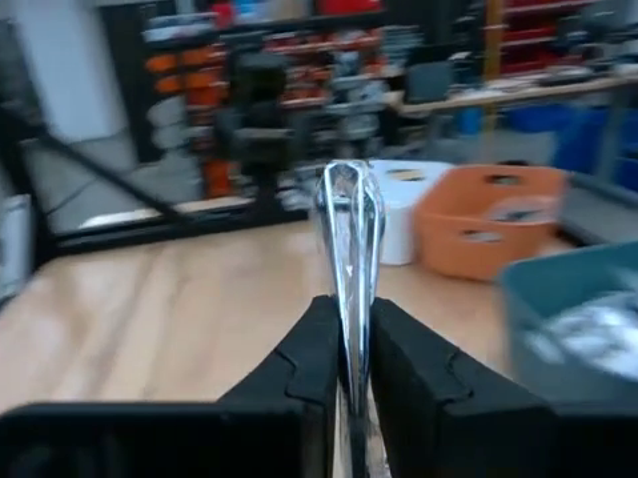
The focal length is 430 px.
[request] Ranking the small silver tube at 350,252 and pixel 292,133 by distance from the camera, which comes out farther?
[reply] pixel 292,133
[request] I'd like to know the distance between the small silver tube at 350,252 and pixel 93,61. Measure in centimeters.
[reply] 492.3 centimetres
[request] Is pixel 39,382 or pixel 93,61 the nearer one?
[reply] pixel 39,382
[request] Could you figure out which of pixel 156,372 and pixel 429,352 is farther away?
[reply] pixel 156,372
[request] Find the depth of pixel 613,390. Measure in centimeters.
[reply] 24.9 centimetres
